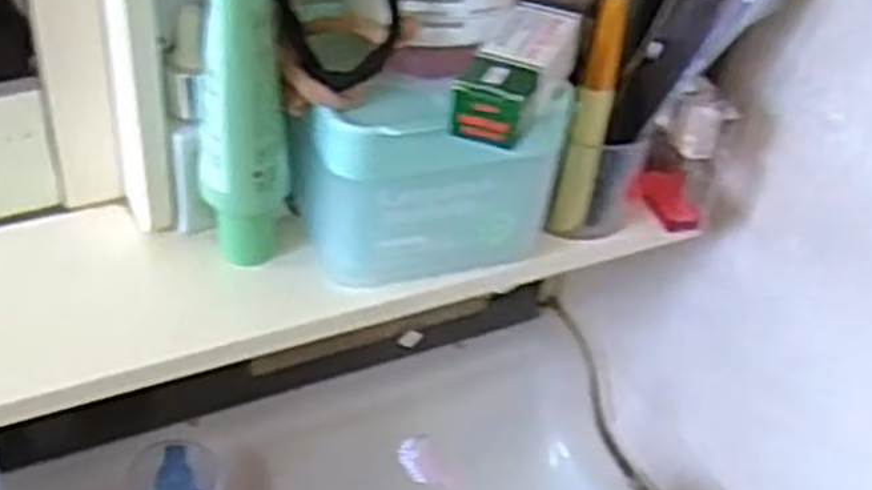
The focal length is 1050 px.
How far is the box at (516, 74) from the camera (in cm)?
36.4
